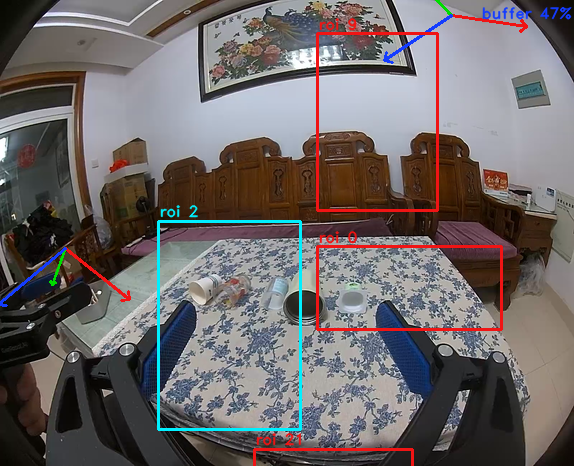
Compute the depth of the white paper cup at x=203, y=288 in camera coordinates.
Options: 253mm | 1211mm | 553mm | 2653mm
553mm

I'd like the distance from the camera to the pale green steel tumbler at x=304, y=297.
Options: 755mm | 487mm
487mm

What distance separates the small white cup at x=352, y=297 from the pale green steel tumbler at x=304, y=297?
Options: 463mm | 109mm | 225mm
109mm

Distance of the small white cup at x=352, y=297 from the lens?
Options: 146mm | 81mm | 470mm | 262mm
470mm

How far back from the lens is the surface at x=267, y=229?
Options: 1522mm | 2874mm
1522mm

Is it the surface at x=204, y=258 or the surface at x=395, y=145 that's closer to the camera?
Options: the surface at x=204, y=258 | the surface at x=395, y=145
the surface at x=204, y=258

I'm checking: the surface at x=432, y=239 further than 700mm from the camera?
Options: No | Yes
Yes

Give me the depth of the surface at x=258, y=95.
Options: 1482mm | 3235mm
1482mm

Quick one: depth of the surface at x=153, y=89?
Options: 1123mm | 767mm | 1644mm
1644mm

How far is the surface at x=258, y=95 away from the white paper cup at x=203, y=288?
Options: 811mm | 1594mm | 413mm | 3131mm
1594mm

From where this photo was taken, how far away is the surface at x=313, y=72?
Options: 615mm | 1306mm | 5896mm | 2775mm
1306mm

